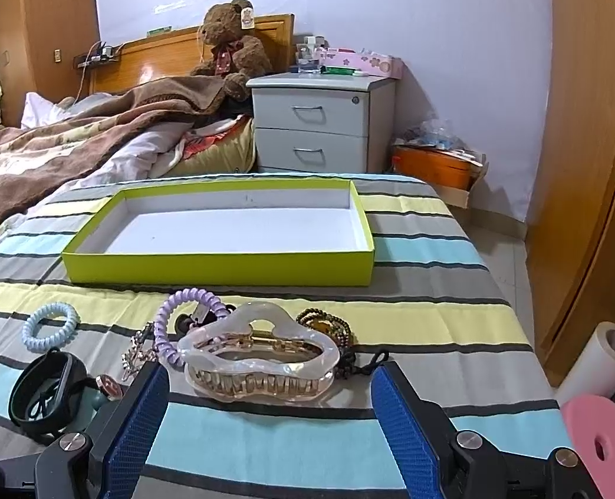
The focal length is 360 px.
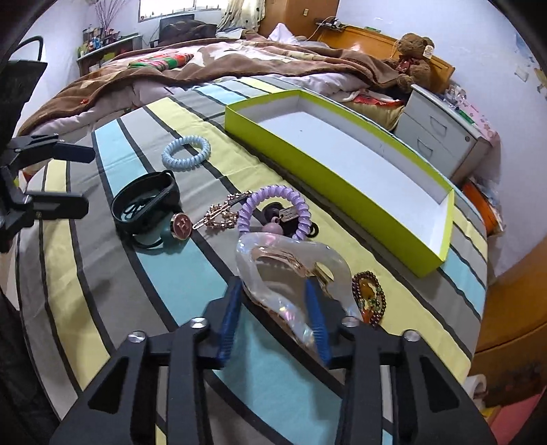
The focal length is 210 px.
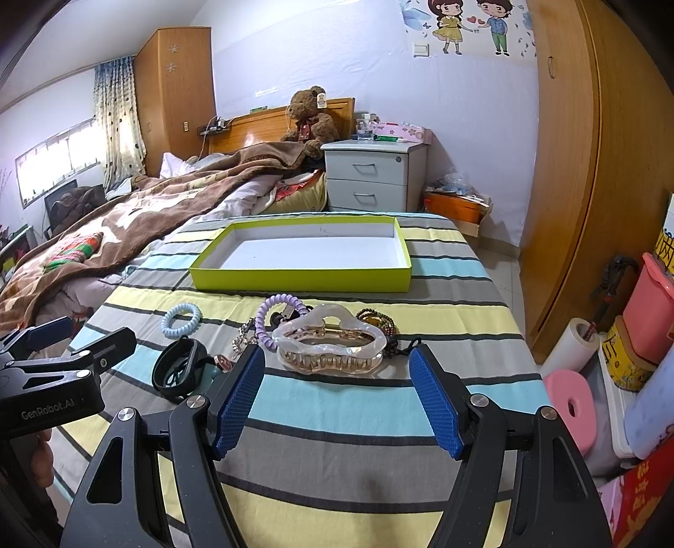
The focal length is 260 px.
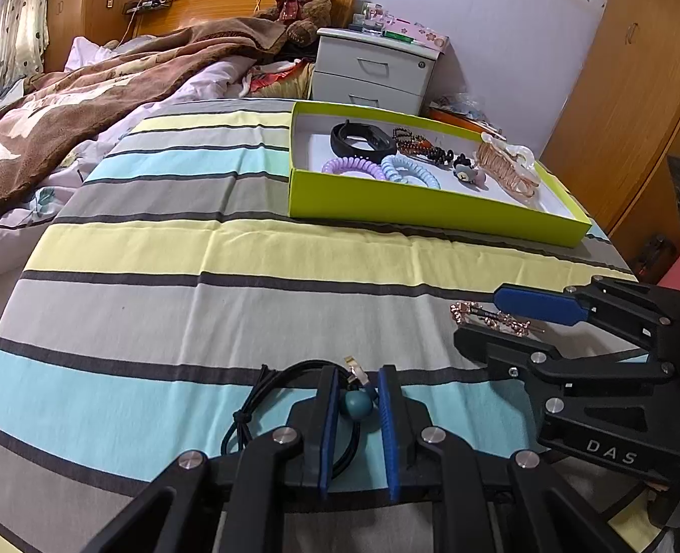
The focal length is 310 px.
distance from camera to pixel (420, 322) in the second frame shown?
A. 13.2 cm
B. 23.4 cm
A. 13.2 cm
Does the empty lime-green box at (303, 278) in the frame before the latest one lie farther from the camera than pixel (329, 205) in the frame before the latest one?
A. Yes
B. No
B. No
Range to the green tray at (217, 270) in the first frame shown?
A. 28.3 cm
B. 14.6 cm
A. 28.3 cm
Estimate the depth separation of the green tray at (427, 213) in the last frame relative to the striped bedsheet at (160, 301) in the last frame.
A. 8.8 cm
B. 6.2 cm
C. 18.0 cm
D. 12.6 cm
B. 6.2 cm
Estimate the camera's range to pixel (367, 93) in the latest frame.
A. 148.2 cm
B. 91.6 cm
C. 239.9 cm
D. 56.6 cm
B. 91.6 cm
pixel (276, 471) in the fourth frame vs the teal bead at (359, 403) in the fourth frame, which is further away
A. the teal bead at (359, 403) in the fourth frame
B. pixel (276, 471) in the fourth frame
A. the teal bead at (359, 403) in the fourth frame
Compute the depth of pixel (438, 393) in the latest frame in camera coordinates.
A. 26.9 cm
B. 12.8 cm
B. 12.8 cm
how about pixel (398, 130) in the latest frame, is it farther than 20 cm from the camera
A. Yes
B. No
A. Yes
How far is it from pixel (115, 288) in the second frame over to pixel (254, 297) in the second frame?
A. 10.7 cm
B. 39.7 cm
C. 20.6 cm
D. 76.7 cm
A. 10.7 cm
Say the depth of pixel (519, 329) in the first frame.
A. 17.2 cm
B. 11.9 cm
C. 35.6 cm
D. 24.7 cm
D. 24.7 cm
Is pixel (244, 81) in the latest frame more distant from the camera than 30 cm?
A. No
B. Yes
B. Yes
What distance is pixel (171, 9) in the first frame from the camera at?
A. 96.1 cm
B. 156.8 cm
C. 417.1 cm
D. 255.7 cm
B. 156.8 cm
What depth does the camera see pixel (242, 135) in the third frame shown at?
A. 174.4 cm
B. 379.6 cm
A. 174.4 cm
